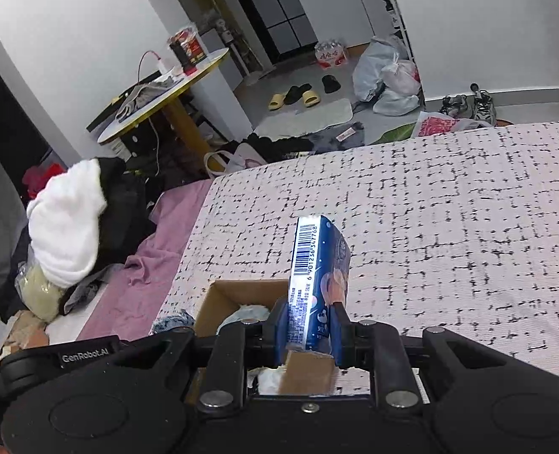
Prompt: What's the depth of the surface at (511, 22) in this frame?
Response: 86cm

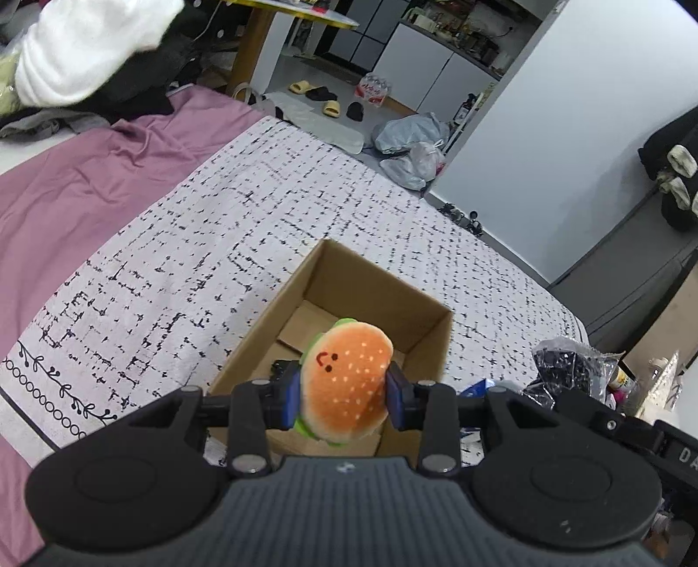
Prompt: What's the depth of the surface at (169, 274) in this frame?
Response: 32cm

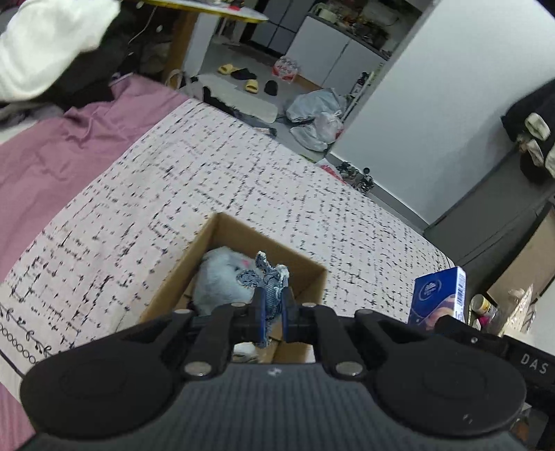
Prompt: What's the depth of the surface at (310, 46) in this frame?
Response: 203cm

